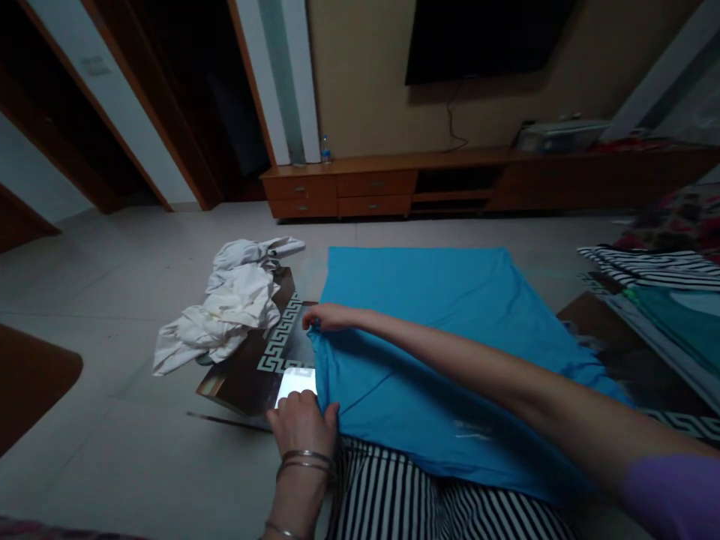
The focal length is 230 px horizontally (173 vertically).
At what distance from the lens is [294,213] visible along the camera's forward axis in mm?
1822

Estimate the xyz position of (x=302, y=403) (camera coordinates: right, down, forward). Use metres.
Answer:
(-0.079, 0.248, 0.306)

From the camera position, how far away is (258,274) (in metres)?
0.565

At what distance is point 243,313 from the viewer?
0.438m

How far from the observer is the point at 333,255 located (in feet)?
2.358

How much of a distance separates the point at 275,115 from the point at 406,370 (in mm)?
2043

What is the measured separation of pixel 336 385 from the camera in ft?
1.231

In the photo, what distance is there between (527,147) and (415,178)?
23.76 inches

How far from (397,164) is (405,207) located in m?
0.389

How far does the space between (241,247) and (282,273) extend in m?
0.203

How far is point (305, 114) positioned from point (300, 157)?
0.313 m

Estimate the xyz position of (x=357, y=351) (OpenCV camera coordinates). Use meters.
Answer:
(-0.006, 0.206, 0.440)

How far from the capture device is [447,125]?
67.25 inches

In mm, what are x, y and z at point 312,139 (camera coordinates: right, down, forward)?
(-341, -1228, 1681)

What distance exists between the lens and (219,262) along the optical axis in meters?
0.566

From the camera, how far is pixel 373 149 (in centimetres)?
173.2

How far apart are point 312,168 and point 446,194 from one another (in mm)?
997

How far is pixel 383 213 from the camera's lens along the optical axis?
1.879m
